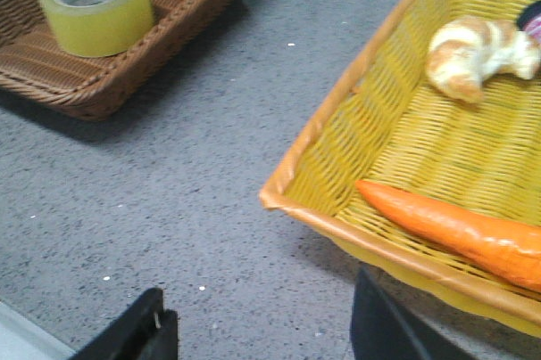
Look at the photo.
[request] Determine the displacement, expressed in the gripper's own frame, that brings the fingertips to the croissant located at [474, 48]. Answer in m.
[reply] 0.187 meters to the right, then 0.056 meters up, then 0.307 meters forward.
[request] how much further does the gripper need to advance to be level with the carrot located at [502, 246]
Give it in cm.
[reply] Approximately 14.8 centimeters.
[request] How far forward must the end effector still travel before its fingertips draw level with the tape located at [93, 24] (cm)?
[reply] Approximately 37.7 centimeters.
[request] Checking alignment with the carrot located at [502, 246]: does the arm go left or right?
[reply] Right.
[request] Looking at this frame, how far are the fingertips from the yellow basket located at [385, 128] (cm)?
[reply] Approximately 29.8 centimeters.
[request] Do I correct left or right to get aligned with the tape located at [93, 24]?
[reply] Left.
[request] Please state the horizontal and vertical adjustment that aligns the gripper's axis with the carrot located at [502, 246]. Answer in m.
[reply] 0.149 meters to the right, then 0.054 meters down.
